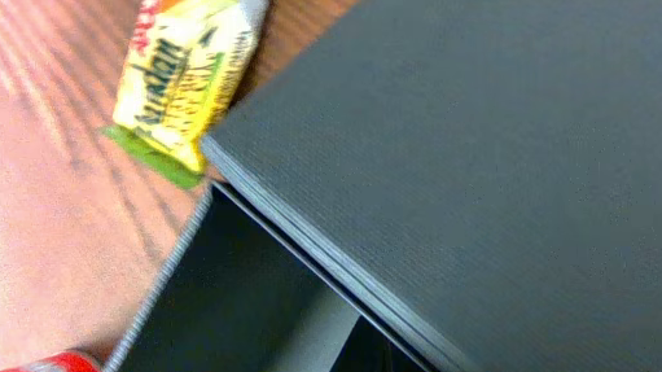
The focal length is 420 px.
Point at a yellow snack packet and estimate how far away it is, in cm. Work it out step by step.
Location: (198, 20)
Edge pixels: (133, 34), (243, 68)
Span in the image = √((243 − 133)² + (68 − 34)²) = 115 px
Real span ≈ 4.6 cm
Depth = focal length × real span ÷ span in the image = 420 × 4.6 ÷ 115 = 16.8 cm
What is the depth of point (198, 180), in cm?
17.9
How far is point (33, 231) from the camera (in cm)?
22.6
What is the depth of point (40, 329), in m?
0.218
